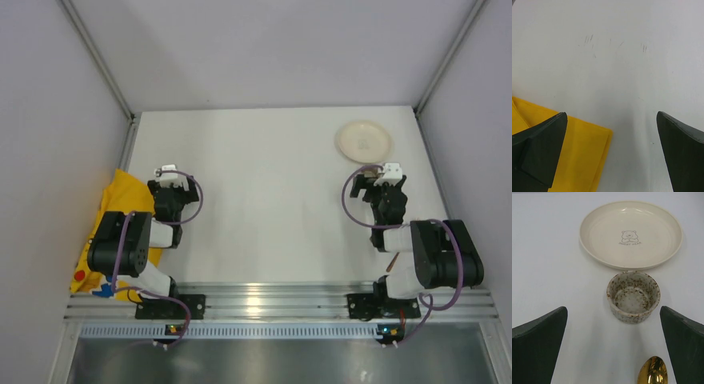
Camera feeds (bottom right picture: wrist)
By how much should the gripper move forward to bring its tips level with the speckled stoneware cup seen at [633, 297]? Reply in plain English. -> Moving straight along its axis, the tool tip reaches the level of the speckled stoneware cup seen at [633, 297] after 0.067 m.
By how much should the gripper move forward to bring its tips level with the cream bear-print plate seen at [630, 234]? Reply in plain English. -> Moving straight along its axis, the tool tip reaches the level of the cream bear-print plate seen at [630, 234] after 0.220 m.
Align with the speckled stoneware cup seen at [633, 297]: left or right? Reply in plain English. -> From the hand's current position, the speckled stoneware cup seen at [633, 297] is to the right.
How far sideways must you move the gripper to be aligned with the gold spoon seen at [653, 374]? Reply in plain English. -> The side offset from the fingertips to the gold spoon seen at [653, 374] works out to 0.042 m to the right.
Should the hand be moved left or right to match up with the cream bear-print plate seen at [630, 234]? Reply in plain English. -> Relative to the gripper, the cream bear-print plate seen at [630, 234] is on the right.
